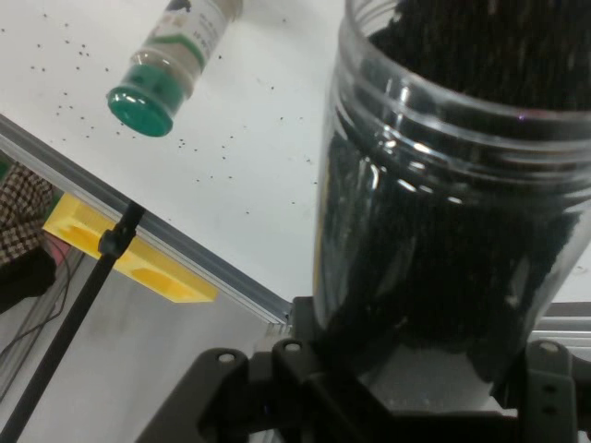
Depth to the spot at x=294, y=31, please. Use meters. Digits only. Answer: 0.356
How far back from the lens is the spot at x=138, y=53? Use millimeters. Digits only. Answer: 310
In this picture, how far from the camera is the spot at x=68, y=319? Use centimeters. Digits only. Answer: 74.2
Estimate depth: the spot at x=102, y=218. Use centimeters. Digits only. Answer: 92.7
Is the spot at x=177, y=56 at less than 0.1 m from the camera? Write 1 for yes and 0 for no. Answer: 0
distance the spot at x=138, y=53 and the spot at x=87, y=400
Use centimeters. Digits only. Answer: 143.2
